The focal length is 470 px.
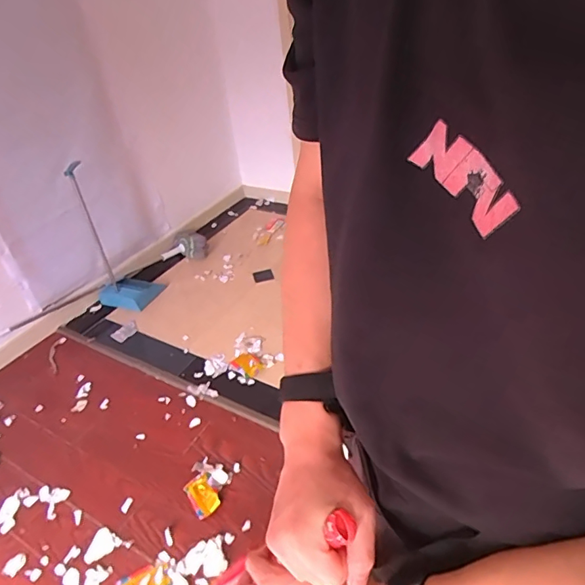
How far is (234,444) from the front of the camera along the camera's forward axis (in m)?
1.567

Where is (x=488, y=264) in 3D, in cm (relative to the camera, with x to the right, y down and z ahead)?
(9.4, -1.3, 22.3)

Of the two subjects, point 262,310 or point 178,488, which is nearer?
point 178,488

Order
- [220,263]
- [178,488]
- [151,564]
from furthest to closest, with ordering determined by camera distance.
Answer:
[220,263], [178,488], [151,564]

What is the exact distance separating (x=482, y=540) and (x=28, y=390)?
196.9 centimetres

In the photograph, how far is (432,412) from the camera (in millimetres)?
308

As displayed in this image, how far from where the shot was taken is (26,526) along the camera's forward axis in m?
1.430

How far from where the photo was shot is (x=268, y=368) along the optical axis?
184.4 cm

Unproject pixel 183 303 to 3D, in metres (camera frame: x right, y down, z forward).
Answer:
(-0.533, 0.051, 2.285)

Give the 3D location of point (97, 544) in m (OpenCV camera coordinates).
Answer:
(-0.567, 0.734, 1.360)

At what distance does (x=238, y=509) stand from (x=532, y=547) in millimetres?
1216

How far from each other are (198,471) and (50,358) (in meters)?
0.968

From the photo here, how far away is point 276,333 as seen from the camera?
6.594ft

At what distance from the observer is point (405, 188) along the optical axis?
0.843ft

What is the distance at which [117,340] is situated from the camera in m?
2.063

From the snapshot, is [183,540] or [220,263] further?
[220,263]

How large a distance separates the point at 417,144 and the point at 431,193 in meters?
0.027

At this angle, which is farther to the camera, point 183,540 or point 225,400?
point 225,400

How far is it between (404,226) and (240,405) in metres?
1.544

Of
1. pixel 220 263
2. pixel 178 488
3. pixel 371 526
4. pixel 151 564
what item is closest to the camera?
pixel 371 526

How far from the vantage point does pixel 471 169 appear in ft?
0.713

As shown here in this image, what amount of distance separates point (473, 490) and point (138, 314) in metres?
2.071

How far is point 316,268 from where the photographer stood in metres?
0.411
